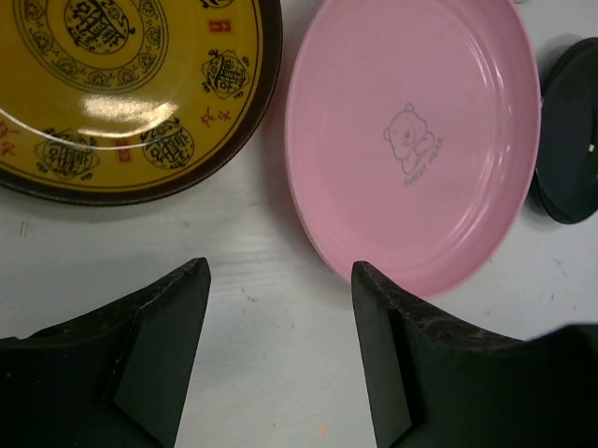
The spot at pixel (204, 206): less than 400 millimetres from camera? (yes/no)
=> yes
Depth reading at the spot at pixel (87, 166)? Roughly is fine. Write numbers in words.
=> one hundred fifty-one millimetres
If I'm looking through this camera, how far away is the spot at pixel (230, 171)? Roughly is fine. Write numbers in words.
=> one hundred eighty-six millimetres
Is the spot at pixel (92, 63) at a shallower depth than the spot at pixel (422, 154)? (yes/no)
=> yes
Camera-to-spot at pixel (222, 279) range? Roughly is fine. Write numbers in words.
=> one hundred ninety-four millimetres
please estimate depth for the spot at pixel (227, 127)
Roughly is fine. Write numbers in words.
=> one hundred seventy-one millimetres
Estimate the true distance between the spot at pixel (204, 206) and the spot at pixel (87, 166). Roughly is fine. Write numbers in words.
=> fifty-four millimetres
